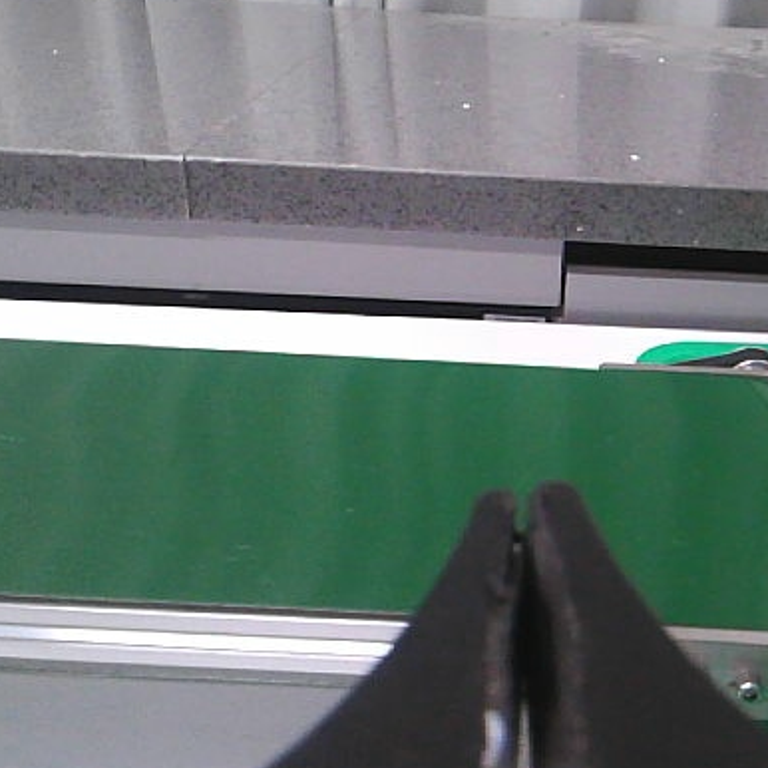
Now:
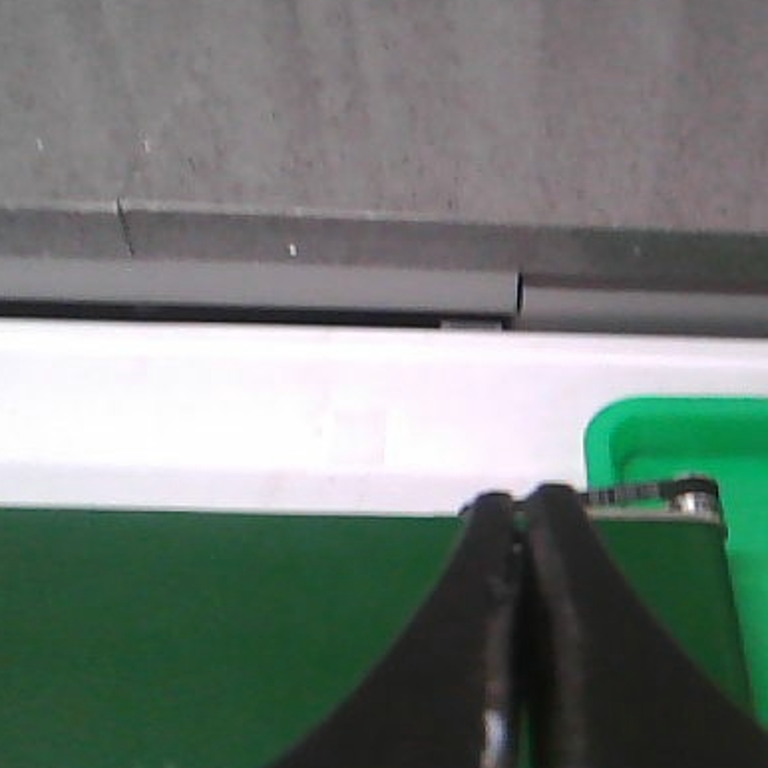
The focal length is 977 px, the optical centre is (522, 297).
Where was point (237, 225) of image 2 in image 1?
[292, 180]
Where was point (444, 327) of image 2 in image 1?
[488, 318]
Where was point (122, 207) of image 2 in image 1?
[186, 158]
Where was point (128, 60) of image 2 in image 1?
[198, 91]
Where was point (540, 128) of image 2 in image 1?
[582, 134]
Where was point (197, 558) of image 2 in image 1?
[237, 385]
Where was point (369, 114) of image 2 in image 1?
[420, 123]
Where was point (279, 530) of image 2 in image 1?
[322, 370]
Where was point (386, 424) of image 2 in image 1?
hidden
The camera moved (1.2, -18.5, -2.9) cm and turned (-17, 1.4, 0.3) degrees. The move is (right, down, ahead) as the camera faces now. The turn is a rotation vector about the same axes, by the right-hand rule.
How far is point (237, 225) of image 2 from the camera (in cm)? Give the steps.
Same point in image 1: (292, 180)
Lens distortion: small
With the camera's turn undone = (292, 180) rotated by (17, -1.4, -0.3) degrees = (244, -135)
Disparity in y = -135 - 225 = -360 px
Pixels from centre = -135 - 297 = -432 px
Depth = (focal length · move down - pixels from centre · move ahead) / disparity = (977 · (-18.5) - (-432) · (-2.9)) / (-360) = (-18074.5 - 1252.8) / (-360) = -19327.3 / (-360) = 53.7 cm
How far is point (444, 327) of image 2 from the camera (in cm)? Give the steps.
Same point in image 1: (488, 318)
Lens distortion: small
With the camera's turn undone = (488, 318) rotated by (17, -1.4, -0.3) degrees = (461, 21)
Disparity in y = 21 - 327 = -306 px
Pixels from centre = 21 - 297 = -276 px
Depth = (focal length · move down - pixels from centre · move ahead) / disparity = (977 · (-18.5) - (-276) · (-2.9)) / (-306) = (-18074.5 - 800.4) / (-306) = -18874.9 / (-306) = 61.7 cm
